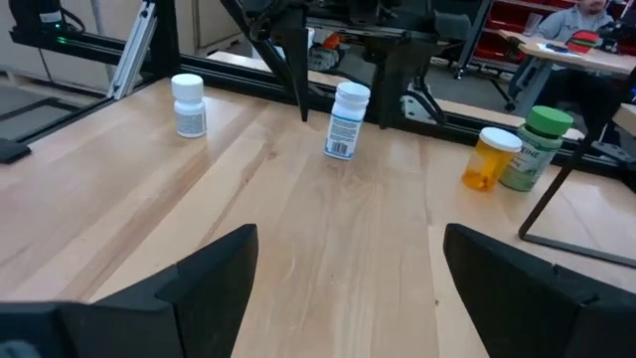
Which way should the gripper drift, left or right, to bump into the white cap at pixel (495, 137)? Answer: Right
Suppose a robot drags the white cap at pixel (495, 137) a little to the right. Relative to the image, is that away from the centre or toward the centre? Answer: Away from the centre
